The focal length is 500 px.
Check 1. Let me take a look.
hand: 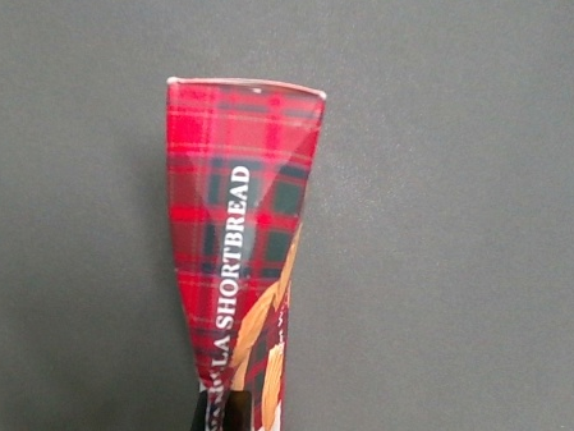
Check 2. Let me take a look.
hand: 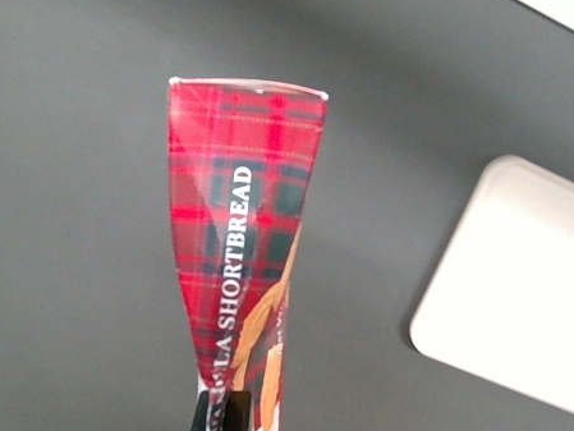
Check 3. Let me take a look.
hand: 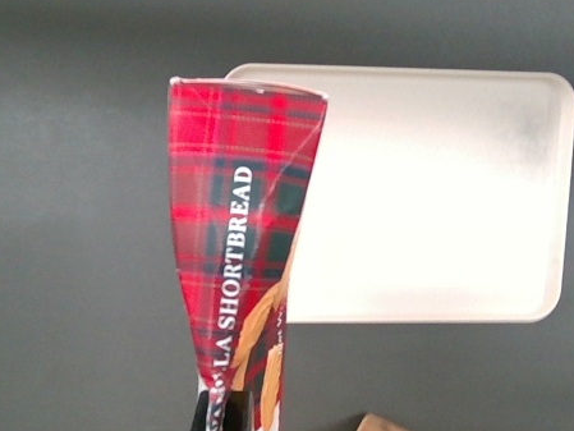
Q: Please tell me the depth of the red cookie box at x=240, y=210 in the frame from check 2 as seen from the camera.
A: The camera depth at the red cookie box at x=240, y=210 in the frame from check 2 is 12.9cm.
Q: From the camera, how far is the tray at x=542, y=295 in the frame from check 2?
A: The camera sees the tray at x=542, y=295 in the frame from check 2 at a depth of 64.7cm.
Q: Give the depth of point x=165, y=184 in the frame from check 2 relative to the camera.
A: The distance between the lens and point x=165, y=184 in the frame from check 2 is 56.6cm.
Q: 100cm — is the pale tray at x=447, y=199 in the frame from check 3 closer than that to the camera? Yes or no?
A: yes
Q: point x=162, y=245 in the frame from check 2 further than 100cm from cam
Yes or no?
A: no
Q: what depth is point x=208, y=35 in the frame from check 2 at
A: The distance from the camera to point x=208, y=35 in the frame from check 2 is 55.5cm.
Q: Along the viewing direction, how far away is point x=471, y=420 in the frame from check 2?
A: The photo places point x=471, y=420 in the frame from check 2 at a depth of 66.2cm.
